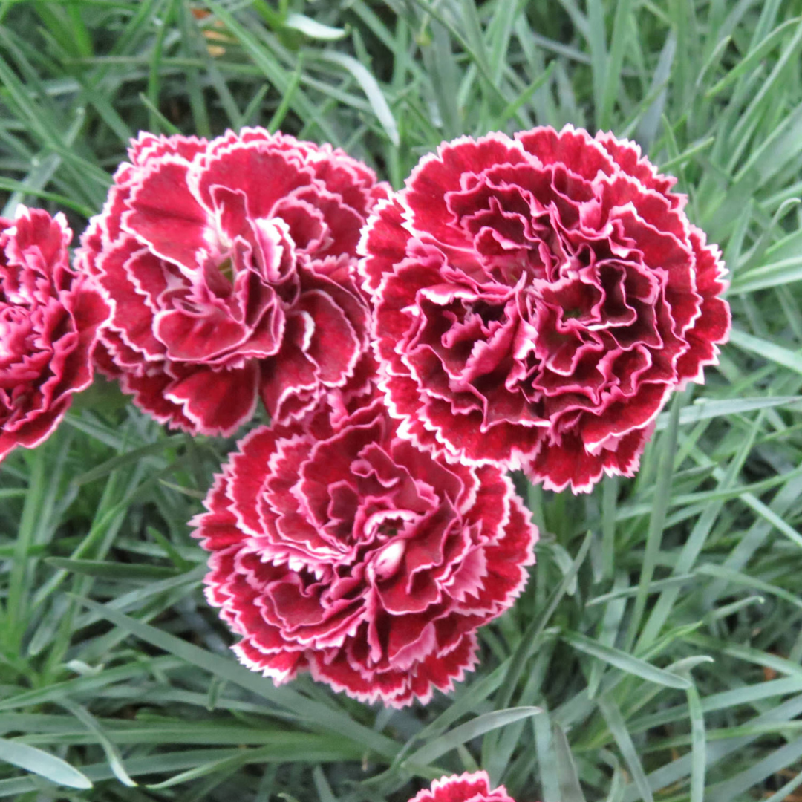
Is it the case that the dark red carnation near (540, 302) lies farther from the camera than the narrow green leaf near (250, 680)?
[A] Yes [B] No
B
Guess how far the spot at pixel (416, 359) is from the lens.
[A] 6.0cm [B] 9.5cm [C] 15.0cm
C
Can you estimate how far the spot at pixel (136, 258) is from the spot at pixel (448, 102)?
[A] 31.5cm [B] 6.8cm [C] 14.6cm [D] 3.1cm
B
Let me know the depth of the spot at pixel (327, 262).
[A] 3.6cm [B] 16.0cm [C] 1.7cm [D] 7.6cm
B
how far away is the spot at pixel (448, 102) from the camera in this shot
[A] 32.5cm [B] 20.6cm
B
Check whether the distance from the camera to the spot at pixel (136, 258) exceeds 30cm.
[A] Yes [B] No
B
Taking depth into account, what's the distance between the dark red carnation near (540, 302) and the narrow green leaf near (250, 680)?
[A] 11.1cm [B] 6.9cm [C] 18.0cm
B
